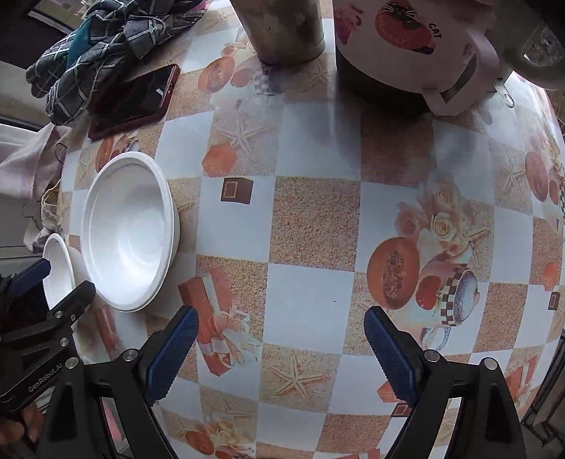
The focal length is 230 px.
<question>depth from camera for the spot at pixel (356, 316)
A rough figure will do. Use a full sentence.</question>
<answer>Looking through the camera, the spot at pixel (356, 316) is about 0.15 m away.</answer>
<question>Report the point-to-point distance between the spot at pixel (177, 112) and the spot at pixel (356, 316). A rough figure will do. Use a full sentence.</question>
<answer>The spot at pixel (356, 316) lies at a distance from the spot at pixel (177, 112) of about 0.24 m.</answer>
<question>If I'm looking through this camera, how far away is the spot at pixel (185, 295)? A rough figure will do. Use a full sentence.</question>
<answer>The spot at pixel (185, 295) has a depth from the camera of 0.17 m.</answer>
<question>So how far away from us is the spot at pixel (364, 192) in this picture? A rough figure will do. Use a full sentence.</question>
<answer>The depth at the spot at pixel (364, 192) is 0.15 m.</answer>
